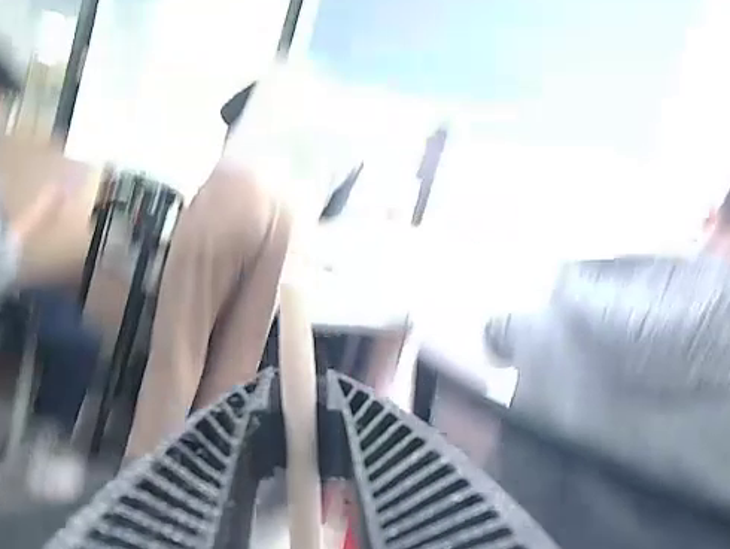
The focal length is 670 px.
distance camera the surface at column 149, row 114
The camera is 2.61 m from the surface at column 149, row 114.
Depth estimate for the surface at column 72, row 29, please.
Close to 2.55 m.
Depth check: which is nearer the camera, the surface at column 161, row 17 or the surface at column 559, row 176?
The surface at column 559, row 176, I think.
I need the actual distance from the surface at column 72, row 29 to the surface at column 559, row 176, not the on-screen one.
About 1.87 m apart.
Of the surface at column 385, row 23 and the surface at column 671, row 2, is the latter farther from the camera?
no
